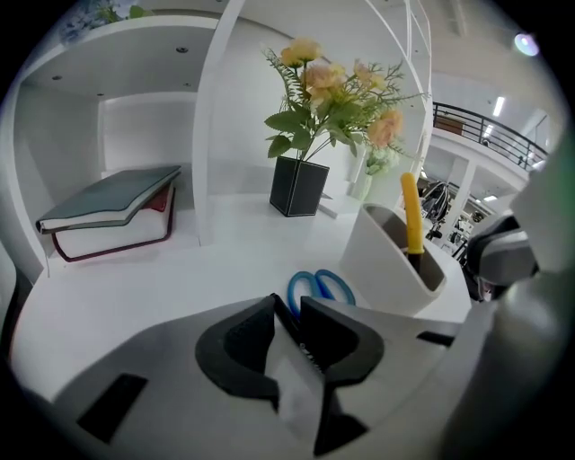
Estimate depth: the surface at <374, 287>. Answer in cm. Approx. 12.8 cm
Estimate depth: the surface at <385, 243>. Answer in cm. Approx. 11.7 cm
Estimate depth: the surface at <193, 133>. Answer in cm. Approx. 9.6 cm
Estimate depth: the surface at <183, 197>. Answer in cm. Approx. 24.9 cm
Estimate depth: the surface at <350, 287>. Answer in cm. Approx. 15.3 cm
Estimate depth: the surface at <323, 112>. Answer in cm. Approx. 14.3 cm
